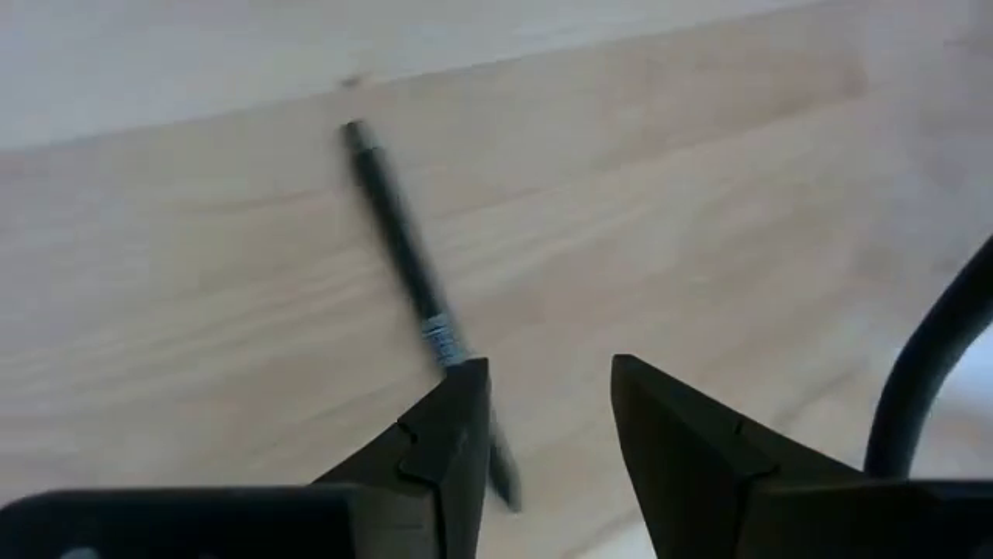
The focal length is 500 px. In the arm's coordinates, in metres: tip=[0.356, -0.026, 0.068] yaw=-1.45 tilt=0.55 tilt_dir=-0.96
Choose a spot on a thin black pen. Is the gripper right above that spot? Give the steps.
Thin black pen: pixel (407, 260)
Where the gripper would land: (431, 321)
Gap right in the picture: about -0.007 m
Gap up in the picture: about 0.022 m
Picture right, in the arm's axes = (cos(yaw), sin(yaw)) = (cos(-1.45), sin(-1.45)) = (0.121, -0.993)
Picture up, in the arm's axes = (-sin(yaw), cos(yaw)) = (0.993, 0.121)
Move = gap right * picture right + gap up * picture up = -0.007 * (0.121, -0.993) + 0.022 * (0.993, 0.121) = (0.021, 0.010) m
Goal = tip + move = (0.356, -0.026) + (0.021, 0.010) = (0.377, -0.016) m
Length of the move = sqrt(0.021^2 + 0.010^2) = 0.023 m
Lined up (within 0.02 m)? 0.023 >= 0.02, so no
